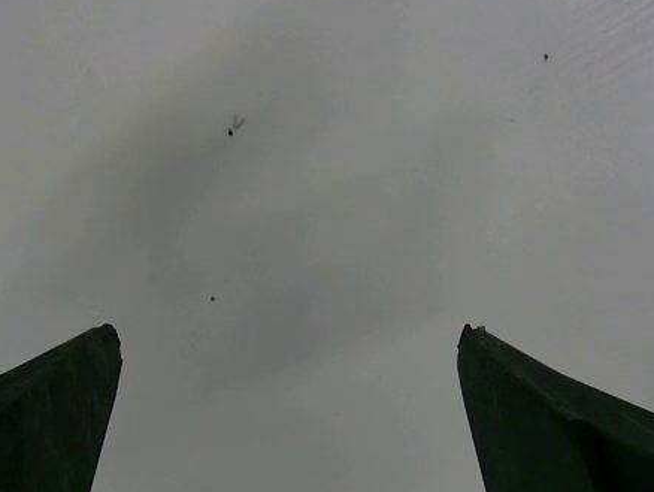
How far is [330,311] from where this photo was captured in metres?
0.302

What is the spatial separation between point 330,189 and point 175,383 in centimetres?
15.6

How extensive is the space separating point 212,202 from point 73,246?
0.088m

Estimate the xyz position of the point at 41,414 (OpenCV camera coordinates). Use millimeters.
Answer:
(-52, 31, 104)

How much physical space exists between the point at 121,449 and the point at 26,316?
0.350 ft

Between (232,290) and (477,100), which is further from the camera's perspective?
(232,290)

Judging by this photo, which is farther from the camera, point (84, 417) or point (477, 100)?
point (477, 100)

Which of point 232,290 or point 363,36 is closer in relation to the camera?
point 363,36

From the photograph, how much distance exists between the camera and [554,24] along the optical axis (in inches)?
9.08

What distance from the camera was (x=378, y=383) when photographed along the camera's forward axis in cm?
31.5

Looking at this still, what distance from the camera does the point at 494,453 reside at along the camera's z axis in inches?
4.72

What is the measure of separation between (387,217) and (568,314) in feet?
0.321

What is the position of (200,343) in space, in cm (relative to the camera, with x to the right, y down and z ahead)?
(-7.1, 5.5, 32.5)

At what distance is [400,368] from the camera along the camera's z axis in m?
0.308

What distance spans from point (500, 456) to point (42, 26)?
0.265 meters

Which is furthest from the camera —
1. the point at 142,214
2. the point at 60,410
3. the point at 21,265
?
the point at 21,265

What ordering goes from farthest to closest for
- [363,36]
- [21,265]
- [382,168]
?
[21,265]
[382,168]
[363,36]

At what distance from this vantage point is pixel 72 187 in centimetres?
29.9

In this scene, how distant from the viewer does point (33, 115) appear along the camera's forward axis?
28.6cm

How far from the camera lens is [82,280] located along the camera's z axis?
32.2cm

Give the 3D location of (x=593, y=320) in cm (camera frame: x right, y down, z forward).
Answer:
(12.6, 3.6, 27.8)

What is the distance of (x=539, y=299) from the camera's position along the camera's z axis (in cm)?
27.8

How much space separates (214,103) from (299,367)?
0.478ft
